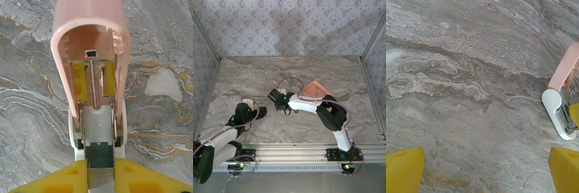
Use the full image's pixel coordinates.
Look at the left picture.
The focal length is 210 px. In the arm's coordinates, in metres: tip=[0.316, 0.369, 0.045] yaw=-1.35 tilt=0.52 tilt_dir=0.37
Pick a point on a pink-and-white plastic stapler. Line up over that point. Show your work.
Pink-and-white plastic stapler: pixel (90, 30)
Going straight down, the gripper lands at: (101, 170)
Offset right in the picture ≈ 0.000 m
Offset up in the picture ≈ 0.052 m
Picture right, in the arm's axes = (cos(yaw), sin(yaw)) = (cos(-1.35), sin(-1.35)) = (0.219, -0.976)
Picture up, in the arm's axes = (-sin(yaw), cos(yaw)) = (0.976, 0.219)
Move = offset right * picture right + offset up * picture up = 0.000 * (0.219, -0.976) + 0.052 * (0.976, 0.219) = (0.051, 0.011) m
Target = tip + move = (0.316, 0.369) + (0.051, 0.011) = (0.367, 0.380) m
Length of the move = sqrt(0.051^2 + 0.011^2) = 0.052 m
Lined up to begin with (within 0.02 m)? 0.052 >= 0.02, so no
